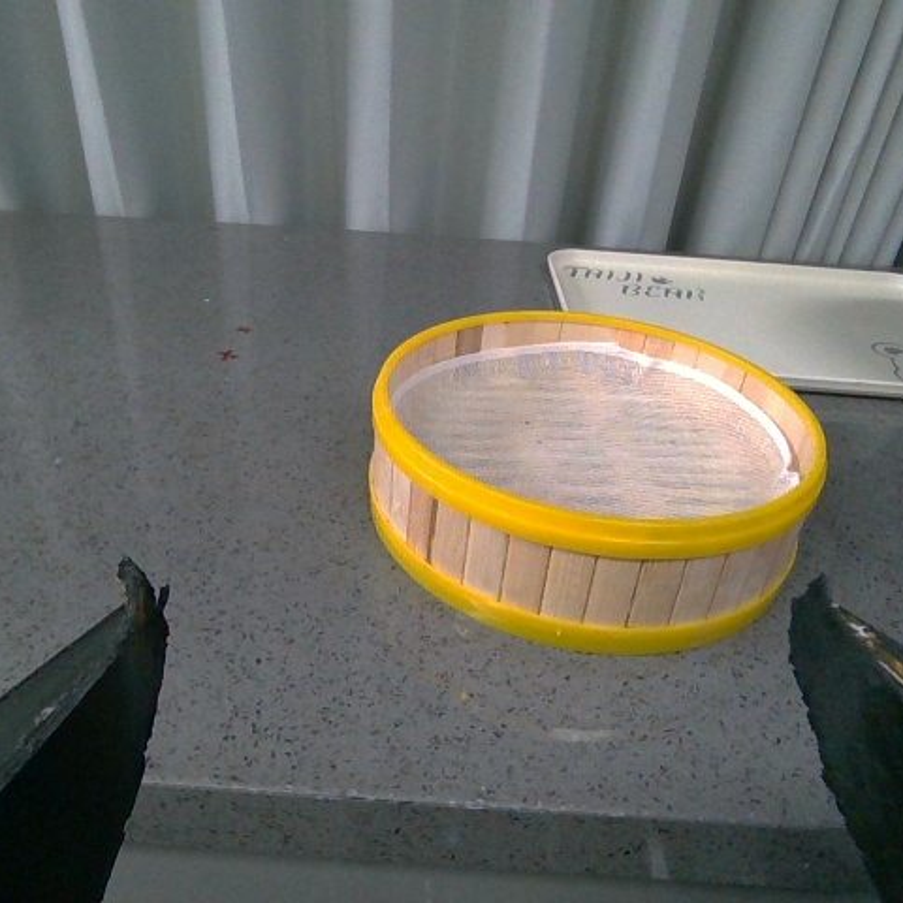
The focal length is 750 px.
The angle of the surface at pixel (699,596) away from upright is 2 degrees.
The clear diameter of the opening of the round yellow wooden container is 21.2 cm.
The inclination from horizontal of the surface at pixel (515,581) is 89 degrees.
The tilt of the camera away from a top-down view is 59 degrees.
